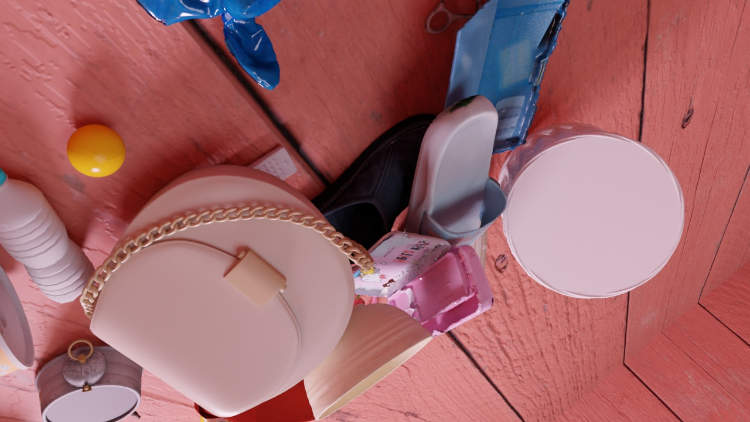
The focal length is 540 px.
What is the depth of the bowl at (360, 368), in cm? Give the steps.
Edge pixels: (309, 405), (419, 323)
True size across the line of sight ~ 14.8 cm
Apparent size = sqrt((419 - 309)**2 + (405 - 323)**2) = 137 px
Depth = focal length * true size / apparent size = 540 * 14.8 / 137 = 58.3 cm
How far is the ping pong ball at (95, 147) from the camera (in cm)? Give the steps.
Edge pixels: (66, 150), (125, 150)
True size across the line of sight ~ 4.5 cm
Apparent size = 125 - 66 = 59 px
Depth = focal length * true size / apparent size = 540 * 4.5 / 59 = 41.2 cm
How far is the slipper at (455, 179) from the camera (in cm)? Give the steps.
Edge pixels: (479, 95), (450, 244)
True size across the line of sight ~ 16.2 cm
Apparent size = sqrt((479 - 450)**2 + (244 - 95)**2) = 152 px
Depth = focal length * true size / apparent size = 540 * 16.2 / 152 = 57.6 cm
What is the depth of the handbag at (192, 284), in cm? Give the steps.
Edge pixels: (134, 217), (327, 357)
True size across the line of sight ~ 22.2 cm
Apparent size = sqrt((327 - 134)**2 + (357 - 217)**2) = 238 px
Depth = focal length * true size / apparent size = 540 * 22.2 / 238 = 50.4 cm
